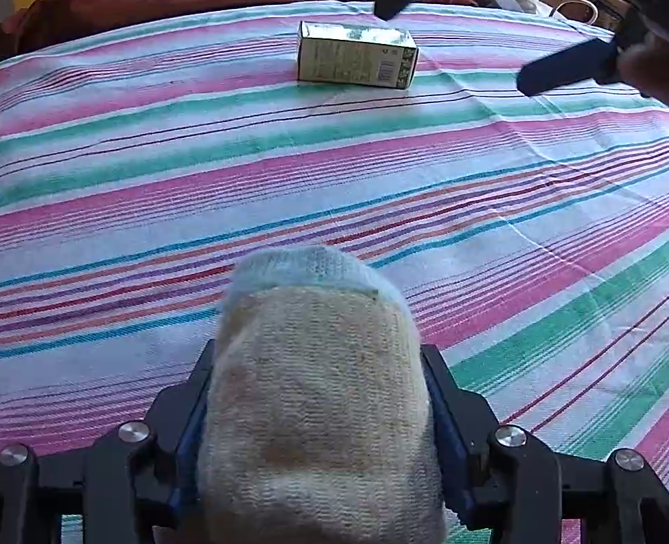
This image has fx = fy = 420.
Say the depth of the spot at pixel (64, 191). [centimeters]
15.8
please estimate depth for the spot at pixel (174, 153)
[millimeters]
181
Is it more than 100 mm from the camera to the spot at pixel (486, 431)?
no
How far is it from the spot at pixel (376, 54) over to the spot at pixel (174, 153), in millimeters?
132
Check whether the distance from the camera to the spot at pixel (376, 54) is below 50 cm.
yes
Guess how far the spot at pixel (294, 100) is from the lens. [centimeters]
21.9
